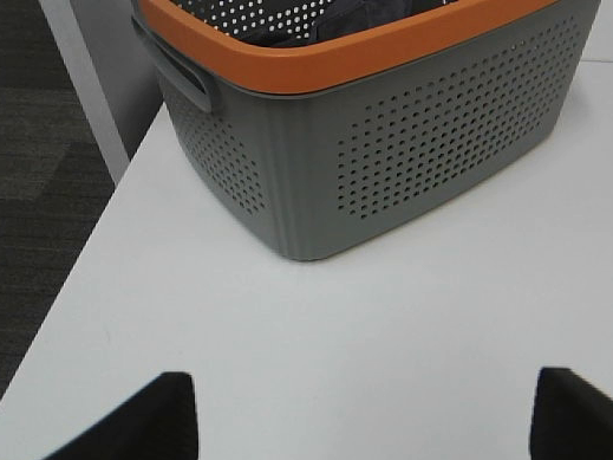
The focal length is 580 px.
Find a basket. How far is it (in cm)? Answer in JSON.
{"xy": [326, 142], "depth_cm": 37.9}
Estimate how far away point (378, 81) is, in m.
0.366
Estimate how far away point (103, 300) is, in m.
0.451
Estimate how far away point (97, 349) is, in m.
0.421
